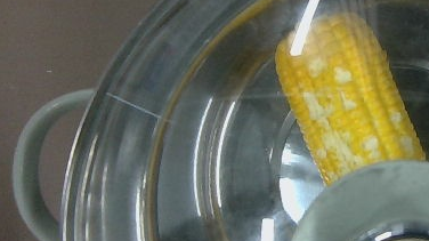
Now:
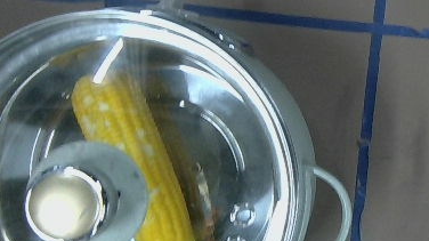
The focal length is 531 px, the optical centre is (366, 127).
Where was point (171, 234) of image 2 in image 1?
out of view
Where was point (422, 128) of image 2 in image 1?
out of view
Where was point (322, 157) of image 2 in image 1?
out of view
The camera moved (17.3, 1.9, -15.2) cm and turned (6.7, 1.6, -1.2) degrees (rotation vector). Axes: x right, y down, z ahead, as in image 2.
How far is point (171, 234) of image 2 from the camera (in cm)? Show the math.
Same point in image 1: out of view, so can't triangulate
Depth by eye ≈ 39.2 cm
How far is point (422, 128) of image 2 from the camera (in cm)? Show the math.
Same point in image 1: out of view, so can't triangulate
Depth by eye ≈ 48.7 cm
